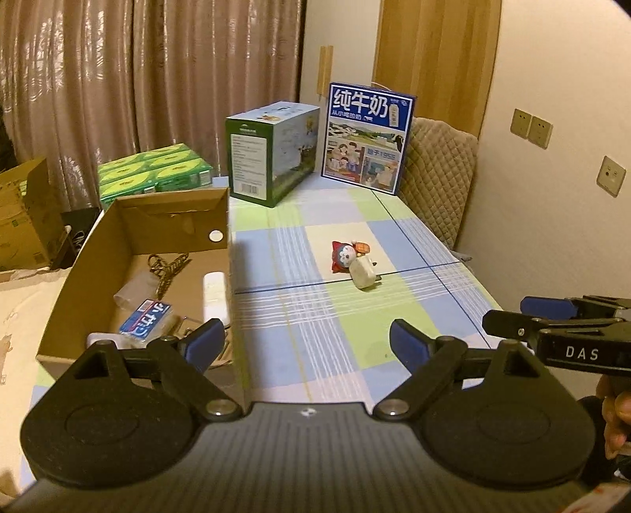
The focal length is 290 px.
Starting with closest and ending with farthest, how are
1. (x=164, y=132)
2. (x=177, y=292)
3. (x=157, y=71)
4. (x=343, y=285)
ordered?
(x=177, y=292), (x=343, y=285), (x=157, y=71), (x=164, y=132)

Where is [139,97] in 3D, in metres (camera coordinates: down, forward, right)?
(-0.767, 1.145, -0.846)

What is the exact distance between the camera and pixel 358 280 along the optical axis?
491 millimetres

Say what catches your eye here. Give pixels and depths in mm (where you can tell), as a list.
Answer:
- blue packet (146, 321): 348 mm
- chain (167, 268)
- white plug adapter (363, 273): 481 mm
- open cardboard box (86, 272): 319 mm
- white bar (215, 298): 424 mm

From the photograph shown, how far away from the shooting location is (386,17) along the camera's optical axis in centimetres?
61.3

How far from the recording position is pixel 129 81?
1107mm

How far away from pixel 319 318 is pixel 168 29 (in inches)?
59.09

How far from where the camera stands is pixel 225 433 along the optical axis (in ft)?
0.17

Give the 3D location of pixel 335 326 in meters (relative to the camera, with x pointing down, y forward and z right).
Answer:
(0.112, 0.426, 0.040)

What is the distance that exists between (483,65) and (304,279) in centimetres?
98.7

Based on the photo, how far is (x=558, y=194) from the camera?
657 millimetres

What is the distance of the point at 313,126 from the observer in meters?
0.76

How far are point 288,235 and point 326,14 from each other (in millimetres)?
1016

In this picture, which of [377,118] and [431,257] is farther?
[377,118]

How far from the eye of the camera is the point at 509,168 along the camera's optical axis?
0.84 meters

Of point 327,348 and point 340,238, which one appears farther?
point 340,238

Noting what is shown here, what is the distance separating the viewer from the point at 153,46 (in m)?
1.05

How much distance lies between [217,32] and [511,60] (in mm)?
1318
